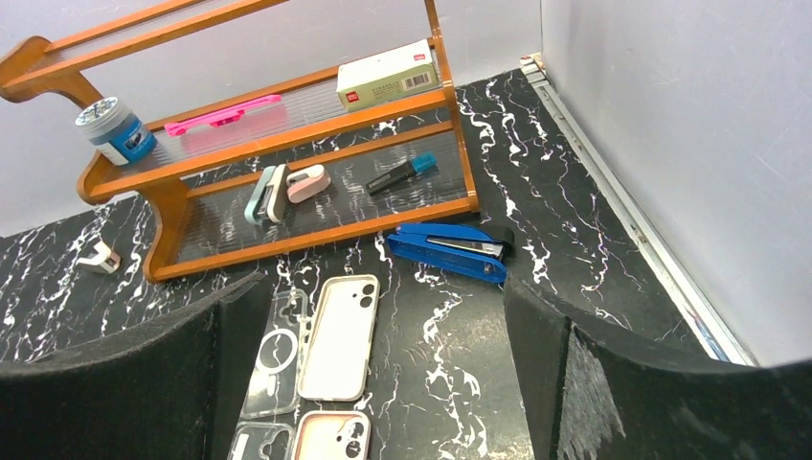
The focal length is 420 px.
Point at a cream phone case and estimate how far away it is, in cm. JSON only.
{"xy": [333, 369], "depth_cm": 46.3}
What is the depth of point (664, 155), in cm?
43.0
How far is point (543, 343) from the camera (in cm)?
10.8
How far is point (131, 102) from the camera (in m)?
0.694
